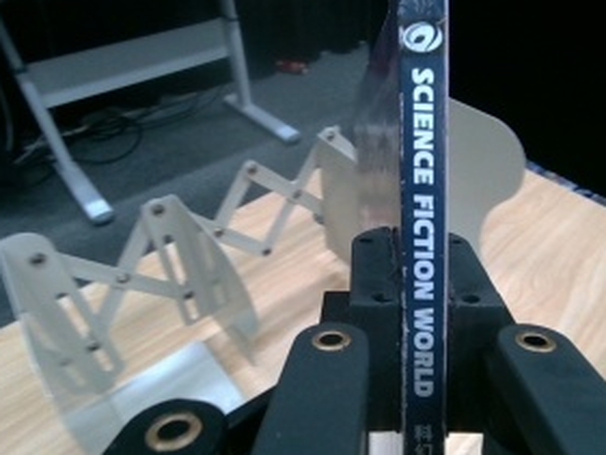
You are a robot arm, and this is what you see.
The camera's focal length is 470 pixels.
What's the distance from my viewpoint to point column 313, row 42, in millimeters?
2506 mm
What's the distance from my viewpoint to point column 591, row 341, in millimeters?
394 mm
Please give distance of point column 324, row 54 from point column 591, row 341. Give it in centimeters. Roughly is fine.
245 cm
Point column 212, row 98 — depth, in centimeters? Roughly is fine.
224 cm
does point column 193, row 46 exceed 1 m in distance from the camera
yes
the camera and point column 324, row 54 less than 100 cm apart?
no
